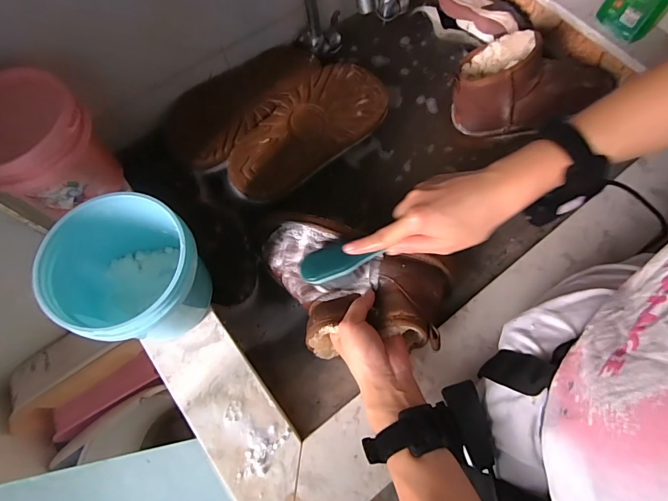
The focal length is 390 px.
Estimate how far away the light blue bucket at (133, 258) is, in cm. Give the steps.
Endpoints: (32, 278), (211, 279)
True span ≈ 16.7 cm
Apparent span = √((211 − 32)² + (279 − 278)²) = 179 px
Depth = focal length × true span ÷ apparent span = 390 × 16.7 ÷ 179 = 36.4 cm
